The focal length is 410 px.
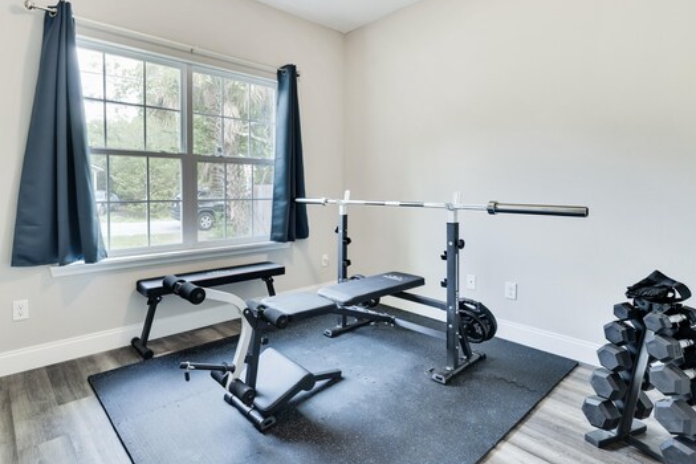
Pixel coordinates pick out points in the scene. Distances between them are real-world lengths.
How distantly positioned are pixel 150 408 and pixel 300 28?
3.18 meters

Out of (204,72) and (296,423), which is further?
(204,72)

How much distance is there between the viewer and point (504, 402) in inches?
84.6

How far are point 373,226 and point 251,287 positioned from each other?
1.27 m

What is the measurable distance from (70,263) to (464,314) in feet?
7.89

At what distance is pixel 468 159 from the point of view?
3.12m

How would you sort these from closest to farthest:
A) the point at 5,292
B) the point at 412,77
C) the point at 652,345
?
1. the point at 652,345
2. the point at 5,292
3. the point at 412,77

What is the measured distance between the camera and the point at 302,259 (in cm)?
378

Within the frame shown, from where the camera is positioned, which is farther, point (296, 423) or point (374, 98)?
point (374, 98)

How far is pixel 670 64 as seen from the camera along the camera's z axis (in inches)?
90.4

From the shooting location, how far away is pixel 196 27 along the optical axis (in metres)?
2.88

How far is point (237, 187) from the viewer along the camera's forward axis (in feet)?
10.8

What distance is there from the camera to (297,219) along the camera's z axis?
140 inches

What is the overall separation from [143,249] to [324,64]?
2331 mm

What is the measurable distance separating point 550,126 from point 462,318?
1.36m

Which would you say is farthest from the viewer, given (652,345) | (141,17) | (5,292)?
(141,17)

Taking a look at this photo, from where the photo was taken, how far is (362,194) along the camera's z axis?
3.91m

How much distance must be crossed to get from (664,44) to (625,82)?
9.3 inches

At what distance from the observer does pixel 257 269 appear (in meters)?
3.09

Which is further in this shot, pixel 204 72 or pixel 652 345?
pixel 204 72

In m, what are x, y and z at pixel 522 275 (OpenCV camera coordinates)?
(1.20, 0.30, 2.92)

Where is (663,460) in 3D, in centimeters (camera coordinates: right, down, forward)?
(124, 90, 171)

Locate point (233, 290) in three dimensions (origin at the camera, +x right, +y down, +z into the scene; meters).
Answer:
(-0.93, 0.47, 3.23)
